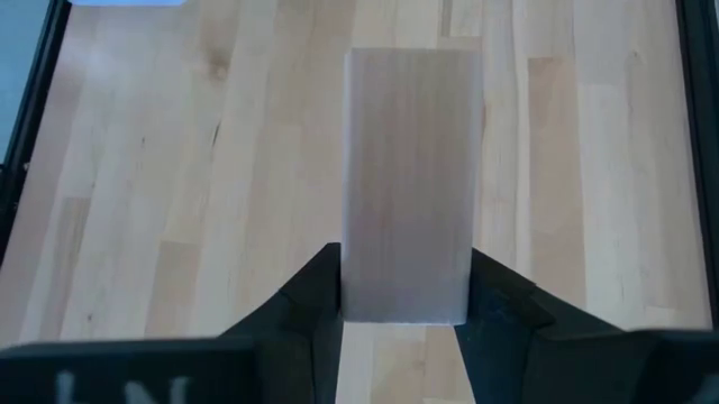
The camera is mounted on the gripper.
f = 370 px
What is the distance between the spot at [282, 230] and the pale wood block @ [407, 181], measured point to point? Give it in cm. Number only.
30.9
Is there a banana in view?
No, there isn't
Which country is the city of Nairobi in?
Kenya
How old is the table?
Can't tell from a photo
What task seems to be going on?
Gripping and moving a block
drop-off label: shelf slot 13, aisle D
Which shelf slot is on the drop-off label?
The drop-off label gives shelf slot 13.
